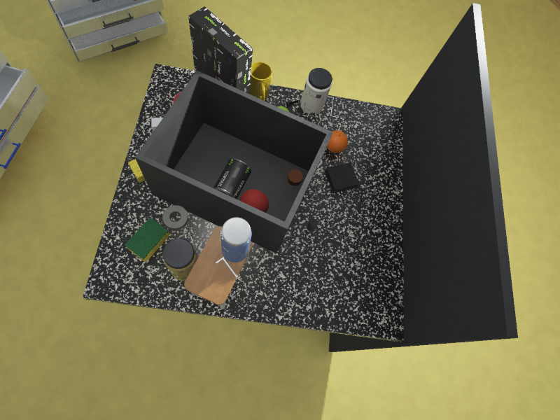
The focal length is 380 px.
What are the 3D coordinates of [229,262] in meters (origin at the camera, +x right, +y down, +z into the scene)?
(-0.120, 0.126, 0.912)

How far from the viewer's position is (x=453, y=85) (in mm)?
992

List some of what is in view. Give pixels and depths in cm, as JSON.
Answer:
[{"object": "cylinder", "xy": [295, 177], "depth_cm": 115.6}, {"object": "box", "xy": [341, 177], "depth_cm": 117.7}, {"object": "sponge", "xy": [148, 239], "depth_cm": 102.0}]

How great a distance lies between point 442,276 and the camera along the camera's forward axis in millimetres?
896

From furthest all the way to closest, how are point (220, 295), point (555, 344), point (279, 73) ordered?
point (279, 73)
point (555, 344)
point (220, 295)

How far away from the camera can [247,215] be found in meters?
0.923

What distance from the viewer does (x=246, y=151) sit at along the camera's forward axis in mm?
1195

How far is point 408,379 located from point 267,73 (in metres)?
1.533

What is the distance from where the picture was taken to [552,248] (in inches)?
85.89

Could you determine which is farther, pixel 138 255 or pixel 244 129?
pixel 244 129

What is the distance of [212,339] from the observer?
70.00 inches

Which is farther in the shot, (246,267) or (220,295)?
(246,267)

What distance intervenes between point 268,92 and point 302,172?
0.982 feet

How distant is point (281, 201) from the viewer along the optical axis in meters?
1.148

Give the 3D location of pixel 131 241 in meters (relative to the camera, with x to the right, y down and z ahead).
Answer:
(-0.393, 0.085, 1.013)

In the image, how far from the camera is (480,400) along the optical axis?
1828 millimetres

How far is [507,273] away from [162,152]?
2.740ft

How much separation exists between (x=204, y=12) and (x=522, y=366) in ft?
6.993
